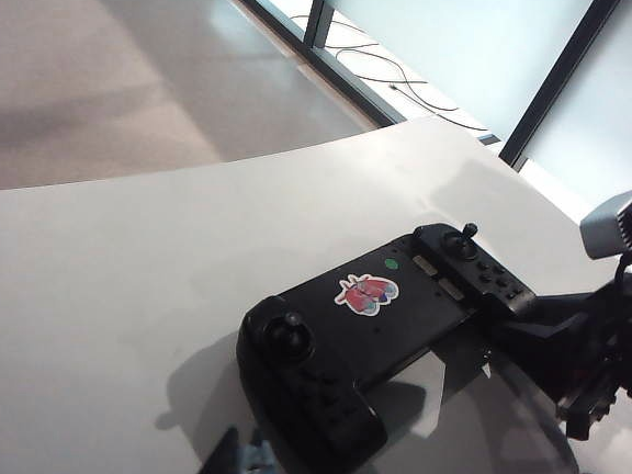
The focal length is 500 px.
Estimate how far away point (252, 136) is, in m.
1.72
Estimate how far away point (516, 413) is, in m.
0.34
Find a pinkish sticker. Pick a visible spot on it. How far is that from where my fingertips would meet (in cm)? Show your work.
Where the fingertips would meet: at (241, 447), depth: about 9.5 cm
Pinkish sticker: at (364, 293), depth: about 34.0 cm
Ahead = object depth - fingertip depth = 34.0 - 9.5 = 24.5 cm
Right of the fingertips: about 6.0 cm
Down from the fingertips: about -0.7 cm
Distance = sqrt(ahead^2 + right^2 + down^2) = sqrt(24.5^2 + 6.0^2 + (-0.7)^2) = 25.2 cm
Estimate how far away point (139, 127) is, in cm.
160.2
